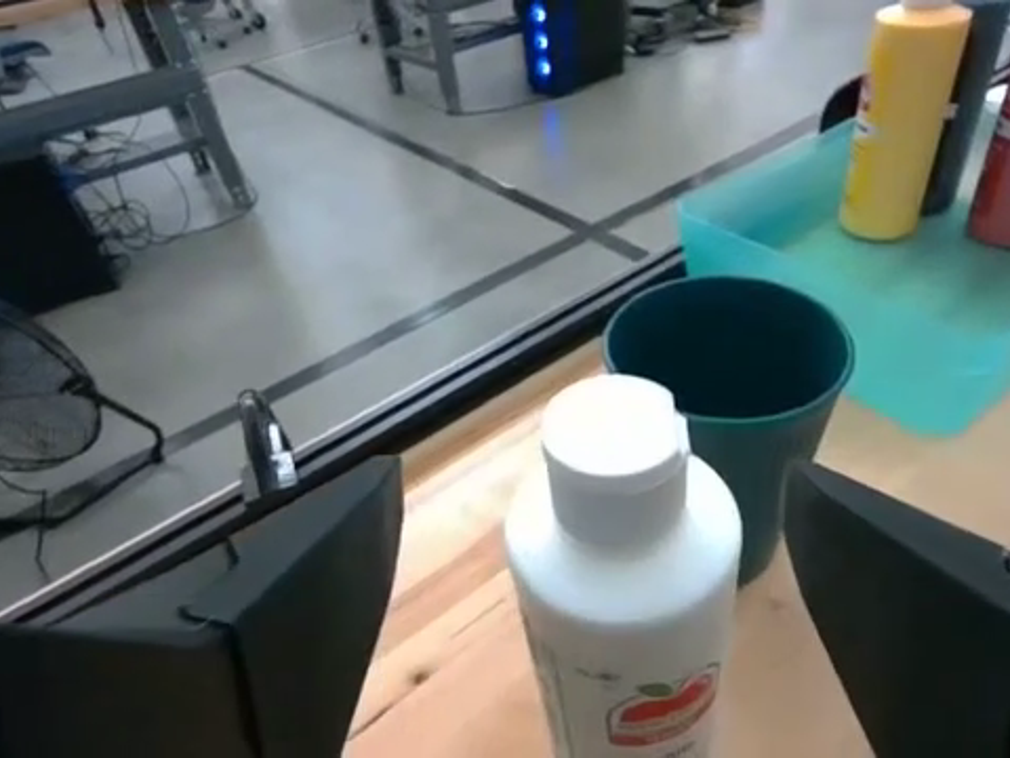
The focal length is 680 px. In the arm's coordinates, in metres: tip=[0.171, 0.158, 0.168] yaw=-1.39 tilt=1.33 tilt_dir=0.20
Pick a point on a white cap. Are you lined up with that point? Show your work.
White cap: pixel (617, 453)
Spot straight below the gripper: (603, 627)
Gap right in the picture ≈ 0.004 m
Gap up in the picture ≈ 0.010 m
Picture right, in the arm's axes = (cos(yaw), sin(yaw)) = (cos(-1.39), sin(-1.39)) = (0.180, -0.984)
Picture up, in the arm's axes = (-sin(yaw), cos(yaw)) = (0.984, 0.180)
Move = gap right × picture right + gap up × picture up = 0.004 × (0.180, -0.984) + 0.010 × (0.984, 0.180) = (0.011, -0.002) m
New position = tip + move = (0.171, 0.158) + (0.011, -0.002) = (0.182, 0.156) m
Distance to move = √(0.011² + (-0.002)²) = 0.011 m
Lined up (within 0.02 m)? 0.011 < 0.02, so yes
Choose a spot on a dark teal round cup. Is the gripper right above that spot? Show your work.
Dark teal round cup: pixel (731, 401)
Spot straight below the gripper: (603, 627)
Gap right in the picture ≈ 0.061 m
Gap up in the picture ≈ 0.146 m
Picture right, in the arm's axes = (cos(yaw), sin(yaw)) = (cos(-1.39), sin(-1.39)) = (0.180, -0.984)
Picture up, in the arm's axes = (-sin(yaw), cos(yaw)) = (0.984, 0.180)
Move = gap right × picture right + gap up × picture up = 0.061 × (0.180, -0.984) + 0.146 × (0.984, 0.180) = (0.155, -0.034) m
New position = tip + move = (0.171, 0.158) + (0.155, -0.034) = (0.326, 0.124) m
Distance to move = √(0.155² + (-0.034)²) = 0.159 m
Lined up (within 0.02 m)? 0.159 ≥ 0.02, so no
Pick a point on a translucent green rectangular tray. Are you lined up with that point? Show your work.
Translucent green rectangular tray: pixel (952, 335)
Spot straight below the gripper: (603, 627)
Gap right in the picture ≈ 0.155 m
Gap up in the picture ≈ 0.163 m
Picture right, in the arm's axes = (cos(yaw), sin(yaw)) = (cos(-1.39), sin(-1.39)) = (0.180, -0.984)
Picture up, in the arm's axes = (-sin(yaw), cos(yaw)) = (0.984, 0.180)
Move = gap right × picture right + gap up × picture up = 0.155 × (0.180, -0.984) + 0.163 × (0.984, 0.180) = (0.188, -0.123) m
New position = tip + move = (0.171, 0.158) + (0.188, -0.123) = (0.359, 0.035) m
Distance to move = √(0.188² + (-0.123)²) = 0.225 m
Lined up (within 0.02 m)? 0.225 ≥ 0.02, so no
